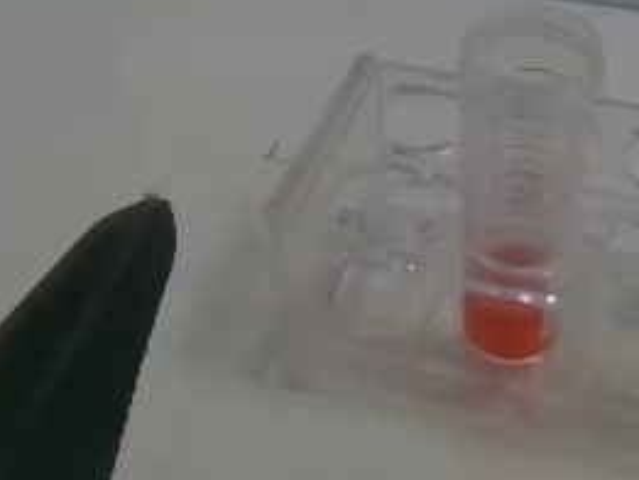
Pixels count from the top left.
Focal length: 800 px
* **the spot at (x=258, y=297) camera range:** 279 mm
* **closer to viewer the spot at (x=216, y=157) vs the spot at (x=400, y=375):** The spot at (x=400, y=375)
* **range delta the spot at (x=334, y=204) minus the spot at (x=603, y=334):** 62 mm
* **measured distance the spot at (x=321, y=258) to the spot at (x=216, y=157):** 73 mm
